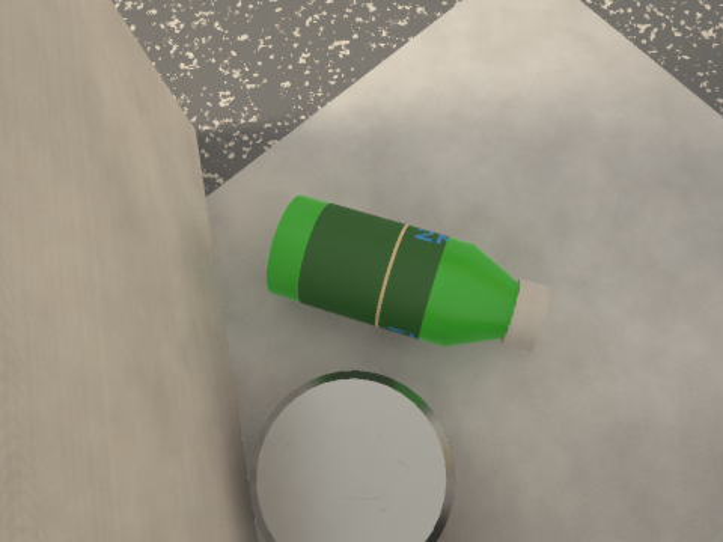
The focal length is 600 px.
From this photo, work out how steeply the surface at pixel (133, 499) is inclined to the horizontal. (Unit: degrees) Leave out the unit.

90

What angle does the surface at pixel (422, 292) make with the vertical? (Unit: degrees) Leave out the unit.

67

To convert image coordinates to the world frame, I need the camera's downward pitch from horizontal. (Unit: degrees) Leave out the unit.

73

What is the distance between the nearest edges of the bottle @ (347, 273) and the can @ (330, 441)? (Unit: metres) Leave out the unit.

0.02

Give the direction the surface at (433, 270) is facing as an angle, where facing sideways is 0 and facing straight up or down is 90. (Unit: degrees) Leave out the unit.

88

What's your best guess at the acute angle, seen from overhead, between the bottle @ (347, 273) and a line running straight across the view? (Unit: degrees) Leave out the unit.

18

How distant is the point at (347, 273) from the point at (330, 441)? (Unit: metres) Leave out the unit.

0.07

